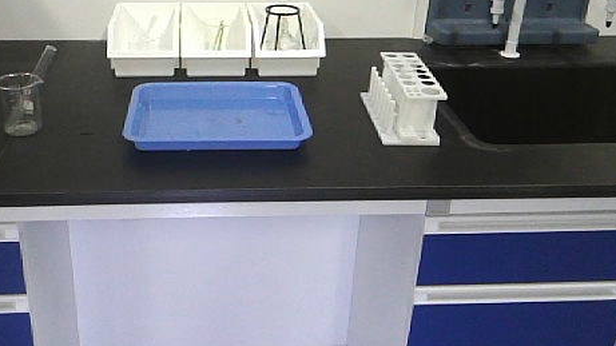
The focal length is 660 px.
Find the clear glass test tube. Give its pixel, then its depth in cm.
(30, 104), 121.0 cm
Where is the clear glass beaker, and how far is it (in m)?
(23, 114), 1.216 m
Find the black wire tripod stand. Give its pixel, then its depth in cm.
(278, 11), 158.8 cm
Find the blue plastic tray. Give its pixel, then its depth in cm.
(159, 115), 128.3 cm
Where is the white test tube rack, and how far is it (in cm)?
(400, 100), 116.6 cm
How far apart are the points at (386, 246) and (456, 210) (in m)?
0.24
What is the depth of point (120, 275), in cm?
153.6
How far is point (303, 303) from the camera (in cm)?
159.4
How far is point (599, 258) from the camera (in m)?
1.13
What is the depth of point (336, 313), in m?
1.62
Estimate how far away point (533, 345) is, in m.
1.21
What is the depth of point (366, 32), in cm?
168.1
